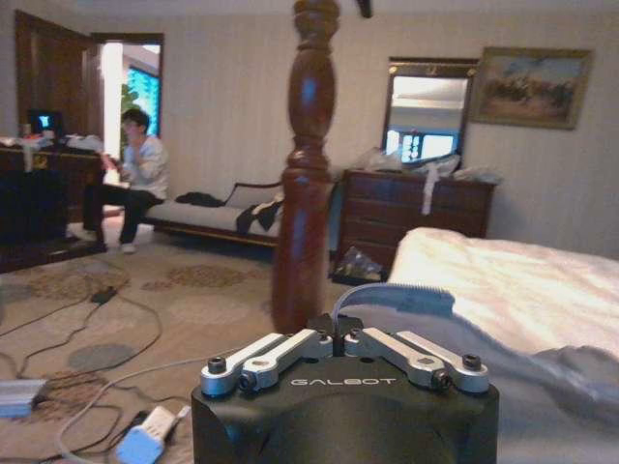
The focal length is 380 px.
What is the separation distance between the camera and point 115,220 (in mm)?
4339

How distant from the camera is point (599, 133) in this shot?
305.7cm

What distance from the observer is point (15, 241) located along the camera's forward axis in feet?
8.517

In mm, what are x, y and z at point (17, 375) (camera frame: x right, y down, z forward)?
(-1068, 505, 1377)

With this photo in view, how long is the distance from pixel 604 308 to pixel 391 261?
94.92 inches

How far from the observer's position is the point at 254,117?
3.798 metres

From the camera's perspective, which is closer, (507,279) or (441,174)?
(507,279)

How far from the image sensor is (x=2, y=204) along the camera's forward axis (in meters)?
2.397

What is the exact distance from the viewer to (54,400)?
4.137 ft

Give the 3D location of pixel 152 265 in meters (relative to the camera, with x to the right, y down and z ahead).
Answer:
(-1.218, 0.217, 2.915)

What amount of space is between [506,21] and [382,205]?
183.8 cm

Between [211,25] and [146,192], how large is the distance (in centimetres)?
184.4

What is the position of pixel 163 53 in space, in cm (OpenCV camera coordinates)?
(-154.6, -192.5, 397.5)

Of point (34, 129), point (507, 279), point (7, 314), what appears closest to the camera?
point (507, 279)

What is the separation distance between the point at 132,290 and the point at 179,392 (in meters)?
1.185

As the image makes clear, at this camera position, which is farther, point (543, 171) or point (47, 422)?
point (543, 171)

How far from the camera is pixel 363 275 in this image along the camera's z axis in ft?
10.057

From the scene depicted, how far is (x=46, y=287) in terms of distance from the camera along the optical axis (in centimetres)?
223.6

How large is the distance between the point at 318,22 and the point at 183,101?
3824mm

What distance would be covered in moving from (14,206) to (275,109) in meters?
2.278

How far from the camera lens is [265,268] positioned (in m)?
3.213

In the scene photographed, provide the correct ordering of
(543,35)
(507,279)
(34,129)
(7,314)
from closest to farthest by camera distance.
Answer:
(507,279)
(7,314)
(34,129)
(543,35)

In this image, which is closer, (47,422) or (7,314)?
(47,422)
